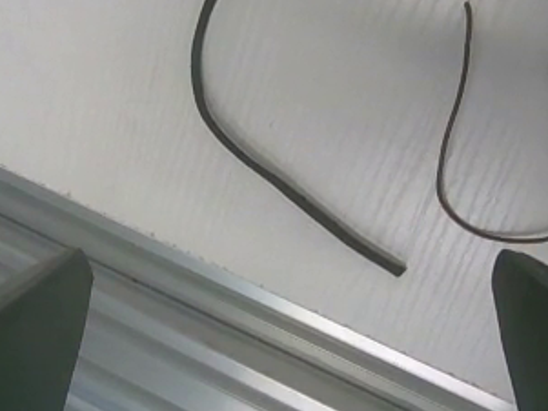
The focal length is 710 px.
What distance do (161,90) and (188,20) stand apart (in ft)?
0.11

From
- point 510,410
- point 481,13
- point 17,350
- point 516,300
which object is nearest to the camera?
point 17,350

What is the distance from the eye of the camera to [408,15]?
25.9 centimetres

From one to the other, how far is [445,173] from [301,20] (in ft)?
0.27

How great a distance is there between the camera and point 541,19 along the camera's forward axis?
24.4cm

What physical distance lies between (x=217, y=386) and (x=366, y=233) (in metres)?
0.11

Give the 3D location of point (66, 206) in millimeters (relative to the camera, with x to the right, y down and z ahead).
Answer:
(-98, 0, 338)

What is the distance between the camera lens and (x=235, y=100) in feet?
0.96

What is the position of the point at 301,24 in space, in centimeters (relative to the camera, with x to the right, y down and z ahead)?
(1.1, -7.1, 27.3)

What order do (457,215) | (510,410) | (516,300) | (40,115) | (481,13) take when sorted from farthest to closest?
1. (40,115)
2. (510,410)
3. (457,215)
4. (481,13)
5. (516,300)

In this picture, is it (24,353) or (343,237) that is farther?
(343,237)

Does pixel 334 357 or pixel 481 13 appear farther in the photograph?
pixel 334 357

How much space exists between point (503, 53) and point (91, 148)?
18.2cm

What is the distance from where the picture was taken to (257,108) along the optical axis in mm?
289

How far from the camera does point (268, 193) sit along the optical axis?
0.30m

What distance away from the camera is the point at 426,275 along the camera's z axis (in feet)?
0.94

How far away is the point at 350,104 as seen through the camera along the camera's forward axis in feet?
0.91

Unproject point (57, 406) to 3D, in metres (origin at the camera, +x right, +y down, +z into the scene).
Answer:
(-0.041, 0.038, 0.135)

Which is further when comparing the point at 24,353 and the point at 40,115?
the point at 40,115

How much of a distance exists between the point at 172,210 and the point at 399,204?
102mm

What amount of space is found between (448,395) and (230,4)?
18.8 cm

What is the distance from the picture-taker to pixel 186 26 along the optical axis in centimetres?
28.9

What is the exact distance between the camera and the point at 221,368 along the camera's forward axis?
336mm
